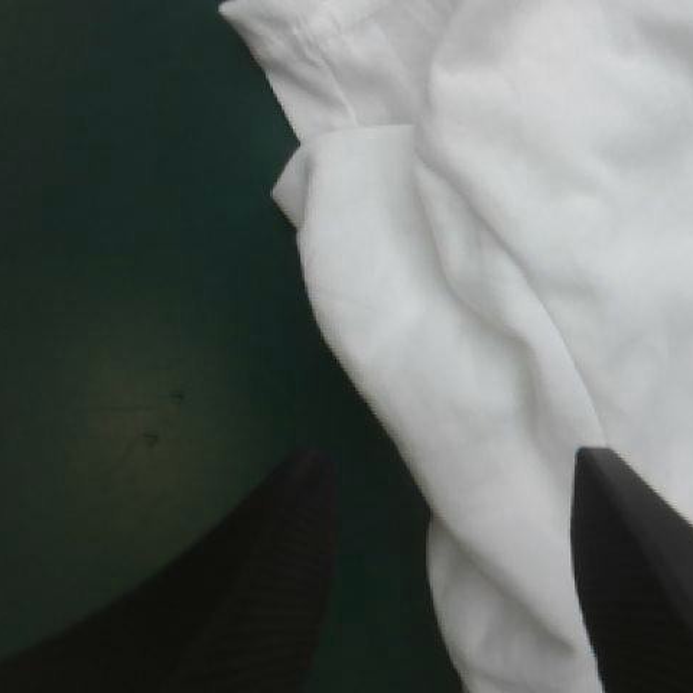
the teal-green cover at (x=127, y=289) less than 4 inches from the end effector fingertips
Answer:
No
